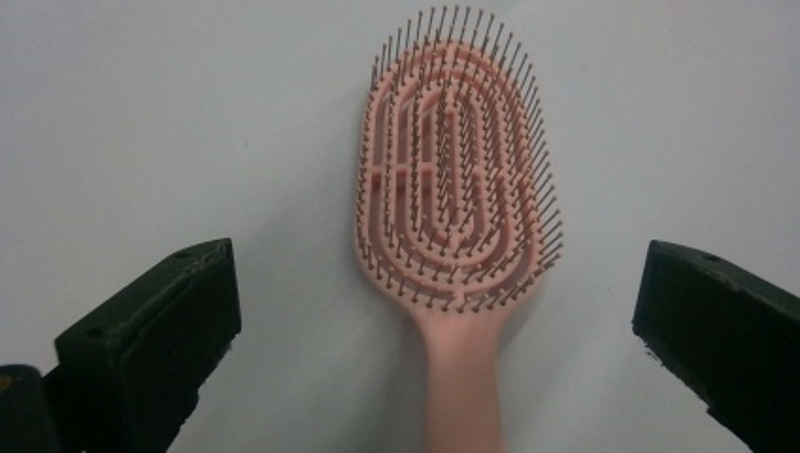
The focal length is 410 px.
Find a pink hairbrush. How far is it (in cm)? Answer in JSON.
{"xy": [459, 223], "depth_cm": 14.8}
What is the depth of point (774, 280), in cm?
16.0
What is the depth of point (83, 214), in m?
0.16
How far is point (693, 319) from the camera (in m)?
0.08
